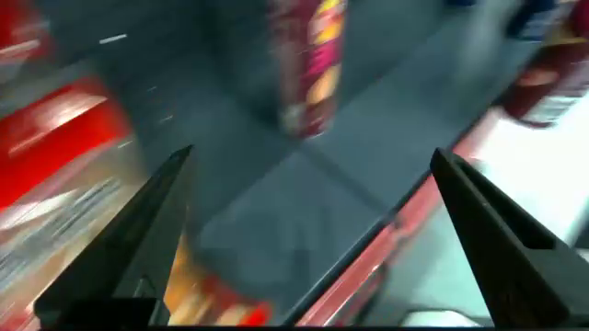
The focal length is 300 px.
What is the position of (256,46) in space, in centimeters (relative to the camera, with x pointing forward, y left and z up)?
(44.1, 5.4, 18.4)

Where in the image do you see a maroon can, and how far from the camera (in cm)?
(307, 63), 30.0 cm

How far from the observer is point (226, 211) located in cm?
34.1

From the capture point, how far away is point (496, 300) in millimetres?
87

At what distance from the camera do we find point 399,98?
0.419 m

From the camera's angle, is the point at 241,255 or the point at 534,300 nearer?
the point at 534,300

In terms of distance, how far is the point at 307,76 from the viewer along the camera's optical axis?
0.314m

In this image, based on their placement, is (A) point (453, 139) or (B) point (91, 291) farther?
(A) point (453, 139)

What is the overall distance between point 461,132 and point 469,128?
0.015 metres

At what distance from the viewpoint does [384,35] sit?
496mm

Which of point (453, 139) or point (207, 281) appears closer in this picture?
point (207, 281)

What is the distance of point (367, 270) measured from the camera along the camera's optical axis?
1.022 feet

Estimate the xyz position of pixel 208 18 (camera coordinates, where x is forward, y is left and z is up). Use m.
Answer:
(0.387, 0.109, 0.197)

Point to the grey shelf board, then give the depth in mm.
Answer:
[304,211], 337 mm

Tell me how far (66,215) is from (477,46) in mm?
566

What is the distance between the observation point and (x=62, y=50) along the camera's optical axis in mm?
266

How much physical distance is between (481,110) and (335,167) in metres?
0.218

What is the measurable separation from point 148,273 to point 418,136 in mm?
368

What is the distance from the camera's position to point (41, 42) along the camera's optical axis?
24.6 cm
